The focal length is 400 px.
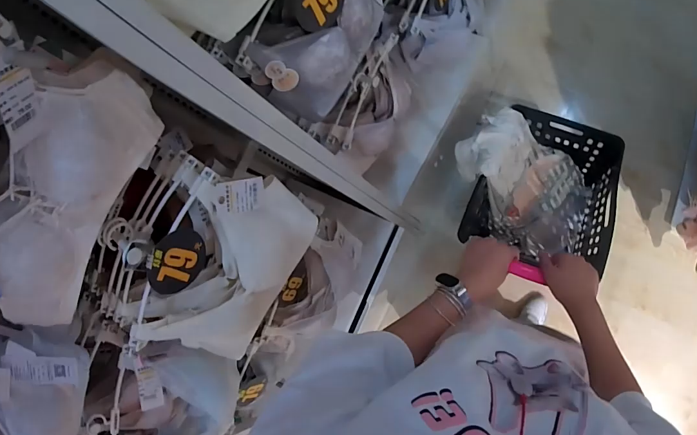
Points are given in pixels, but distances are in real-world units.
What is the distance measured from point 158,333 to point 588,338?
0.605 meters

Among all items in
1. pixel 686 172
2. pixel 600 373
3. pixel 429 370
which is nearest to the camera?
pixel 429 370

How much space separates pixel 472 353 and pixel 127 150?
437mm

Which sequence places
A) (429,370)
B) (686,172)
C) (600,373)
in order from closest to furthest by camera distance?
(429,370)
(600,373)
(686,172)

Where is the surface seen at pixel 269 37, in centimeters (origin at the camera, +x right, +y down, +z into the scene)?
(-13.3, -27.9, 57.4)

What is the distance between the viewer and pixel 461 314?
0.540 m

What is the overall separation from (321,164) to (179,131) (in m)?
0.254

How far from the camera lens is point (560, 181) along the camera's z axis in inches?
44.98

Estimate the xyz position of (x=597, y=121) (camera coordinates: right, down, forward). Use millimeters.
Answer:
(974, -376, 1312)

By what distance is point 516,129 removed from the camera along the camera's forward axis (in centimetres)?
99.6

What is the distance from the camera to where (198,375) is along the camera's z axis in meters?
0.596

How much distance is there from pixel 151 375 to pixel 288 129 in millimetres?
435

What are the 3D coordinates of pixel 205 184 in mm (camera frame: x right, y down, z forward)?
(-183, -39, 482)

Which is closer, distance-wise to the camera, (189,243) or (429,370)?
(429,370)

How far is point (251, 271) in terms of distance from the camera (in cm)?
56.6

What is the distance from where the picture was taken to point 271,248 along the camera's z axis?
1.928 ft

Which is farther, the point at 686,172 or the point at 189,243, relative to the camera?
the point at 686,172

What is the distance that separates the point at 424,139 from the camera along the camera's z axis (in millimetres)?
1150

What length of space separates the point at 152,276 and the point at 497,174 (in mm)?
852

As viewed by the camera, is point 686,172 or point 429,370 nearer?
point 429,370

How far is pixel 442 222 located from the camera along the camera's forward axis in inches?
61.59

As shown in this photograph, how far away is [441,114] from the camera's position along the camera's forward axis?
1.130 meters

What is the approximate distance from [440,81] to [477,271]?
72.4cm
